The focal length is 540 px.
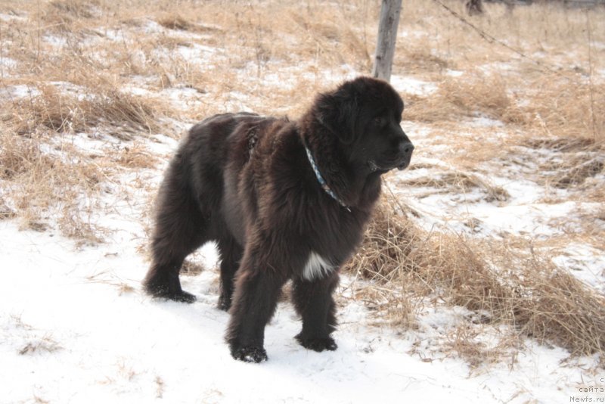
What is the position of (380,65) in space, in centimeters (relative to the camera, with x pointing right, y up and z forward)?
(81, 141, 555)

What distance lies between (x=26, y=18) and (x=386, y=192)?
7676mm

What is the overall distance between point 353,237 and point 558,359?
5.10 ft

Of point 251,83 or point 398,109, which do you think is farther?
point 251,83

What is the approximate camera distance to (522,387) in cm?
310

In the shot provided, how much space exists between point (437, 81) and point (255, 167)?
7224 mm

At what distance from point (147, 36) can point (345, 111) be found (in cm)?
791

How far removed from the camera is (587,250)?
4613mm

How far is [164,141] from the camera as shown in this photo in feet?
21.1

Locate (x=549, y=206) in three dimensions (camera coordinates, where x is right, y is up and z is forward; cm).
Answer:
(256, -5, 559)

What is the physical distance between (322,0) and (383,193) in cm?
1208

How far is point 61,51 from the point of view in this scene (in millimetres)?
7727

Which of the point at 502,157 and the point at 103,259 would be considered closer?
the point at 103,259

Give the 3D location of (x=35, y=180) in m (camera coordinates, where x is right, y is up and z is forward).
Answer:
(-2.40, 0.19, 4.85)

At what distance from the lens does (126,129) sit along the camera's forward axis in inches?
256

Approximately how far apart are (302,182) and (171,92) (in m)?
5.41

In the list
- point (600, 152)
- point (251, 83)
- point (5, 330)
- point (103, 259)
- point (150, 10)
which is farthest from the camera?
point (150, 10)

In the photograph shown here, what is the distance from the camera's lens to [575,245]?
185 inches

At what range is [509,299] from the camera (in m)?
3.75

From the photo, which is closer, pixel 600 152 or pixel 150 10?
pixel 600 152

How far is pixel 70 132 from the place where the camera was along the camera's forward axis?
19.0 ft

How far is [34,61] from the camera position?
287 inches

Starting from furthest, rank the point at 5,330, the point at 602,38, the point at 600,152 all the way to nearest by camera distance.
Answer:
the point at 602,38, the point at 600,152, the point at 5,330
